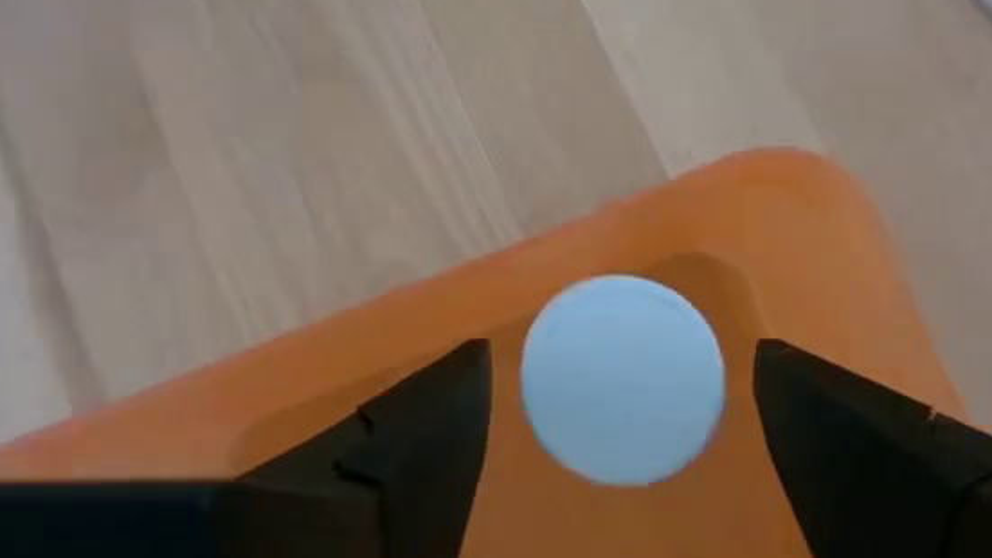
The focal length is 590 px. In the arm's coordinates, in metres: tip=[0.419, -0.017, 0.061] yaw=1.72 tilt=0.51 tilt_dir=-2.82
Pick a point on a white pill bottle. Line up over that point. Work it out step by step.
White pill bottle: at (625, 378)
Spot straight below the gripper: (620, 361)
Gap right in the picture ≈ 0.001 m
Gap up in the picture ≈ -0.003 m
Picture right, in the arm's axes = (cos(yaw), sin(yaw)) = (cos(1.72), sin(1.72)) = (-0.149, 0.989)
Picture up, in the arm's axes = (-sin(yaw), cos(yaw)) = (-0.989, -0.149)
Move = gap right × picture right + gap up × picture up = 0.001 × (-0.149, 0.989) + (-0.003) × (-0.989, -0.149) = (0.003, 0.001) m
New position = tip + move = (0.419, -0.017) + (0.003, 0.001) = (0.422, -0.016) m
Length of the move = √(0.003² + 0.001²) = 0.003 m
Lined up already (within 0.02 m)? 0.003 < 0.02, so yes
